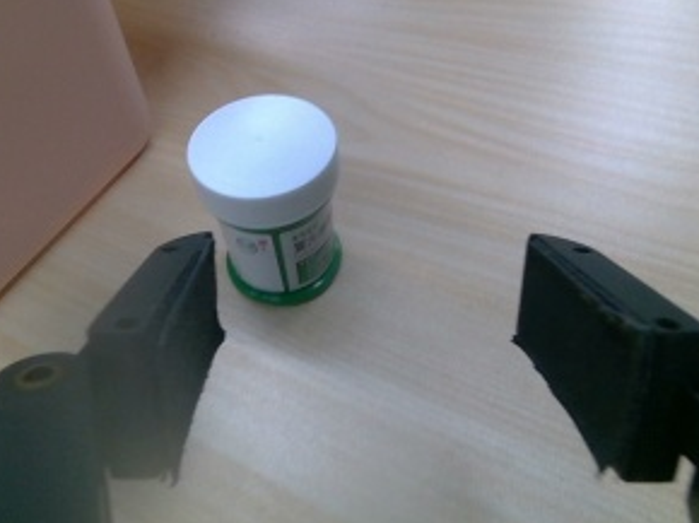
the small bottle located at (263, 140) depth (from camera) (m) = 0.14
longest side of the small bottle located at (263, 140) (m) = 0.06
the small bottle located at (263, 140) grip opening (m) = 0.03
